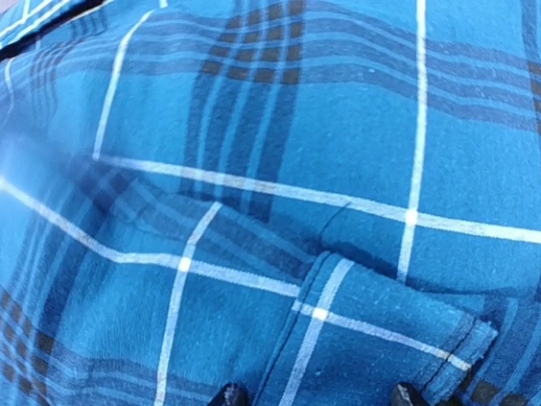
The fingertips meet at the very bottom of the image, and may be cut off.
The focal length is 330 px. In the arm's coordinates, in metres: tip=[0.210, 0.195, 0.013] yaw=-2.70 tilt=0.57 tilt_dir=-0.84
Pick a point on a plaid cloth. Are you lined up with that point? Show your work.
Plaid cloth: at (317, 203)
Where the gripper would land: (317, 402)
Error right in the picture ≈ 0.000 m
Error up in the picture ≈ 0.063 m
Picture right, in the arm's axes = (cos(yaw), sin(yaw)) = (cos(-2.70), sin(-2.70)) = (-0.904, -0.427)
Picture up, in the arm's axes = (-sin(yaw), cos(yaw)) = (0.427, -0.904)
Move = error right * picture right + error up * picture up = 0.000 * (-0.904, -0.427) + 0.063 * (0.427, -0.904) = (0.027, -0.057) m
Target = tip + move = (0.210, 0.195) + (0.027, -0.057) = (0.237, 0.138) m
Distance to move = sqrt(0.027^2 + (-0.057)^2) = 0.063 m
Lined up (within 0.02 m)? 0.063 >= 0.02, so no
